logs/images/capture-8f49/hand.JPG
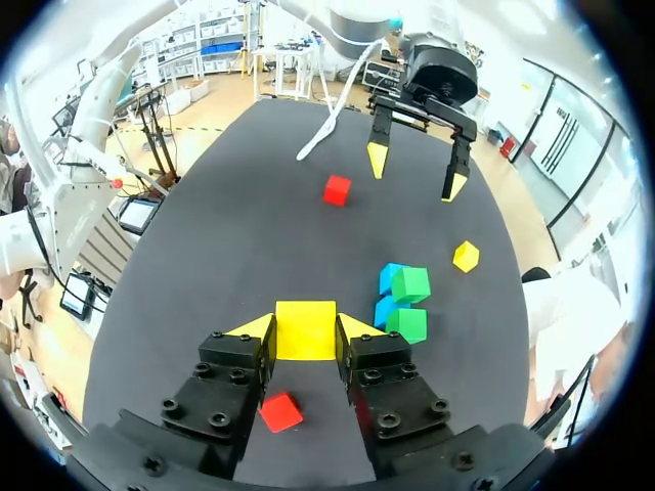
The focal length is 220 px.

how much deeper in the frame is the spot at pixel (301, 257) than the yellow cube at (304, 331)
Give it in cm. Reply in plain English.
That's about 15.2 cm.
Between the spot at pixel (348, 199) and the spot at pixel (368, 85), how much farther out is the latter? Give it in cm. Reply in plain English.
Something like 253.2 cm.
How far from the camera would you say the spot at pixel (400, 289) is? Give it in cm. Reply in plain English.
About 19.5 cm.
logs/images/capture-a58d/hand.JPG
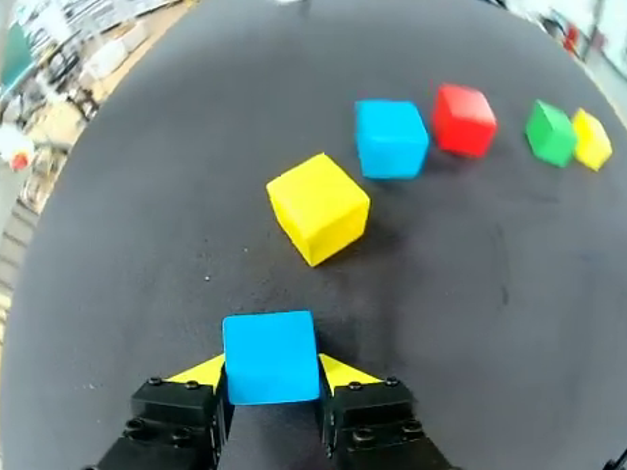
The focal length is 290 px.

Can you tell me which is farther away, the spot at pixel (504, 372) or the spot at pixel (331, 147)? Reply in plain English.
The spot at pixel (331, 147) is further away.
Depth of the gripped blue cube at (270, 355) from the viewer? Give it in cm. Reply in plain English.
8.5 cm or so.
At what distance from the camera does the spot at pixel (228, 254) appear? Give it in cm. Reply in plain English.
It's roughly 13.4 cm from the lens.
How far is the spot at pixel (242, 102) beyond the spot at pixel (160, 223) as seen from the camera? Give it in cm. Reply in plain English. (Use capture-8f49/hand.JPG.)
About 195.4 cm.
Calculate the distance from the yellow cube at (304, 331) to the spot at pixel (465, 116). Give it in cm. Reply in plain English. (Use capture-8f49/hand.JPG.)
Approximately 27.8 cm.
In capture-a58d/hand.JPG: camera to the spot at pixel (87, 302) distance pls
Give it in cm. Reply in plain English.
That's 12.6 cm.
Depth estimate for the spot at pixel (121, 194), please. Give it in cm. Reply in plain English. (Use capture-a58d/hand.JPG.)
The camera is 15.8 cm from the spot at pixel (121, 194).
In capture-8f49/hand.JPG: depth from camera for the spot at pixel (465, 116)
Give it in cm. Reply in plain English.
Close to 17.9 cm.
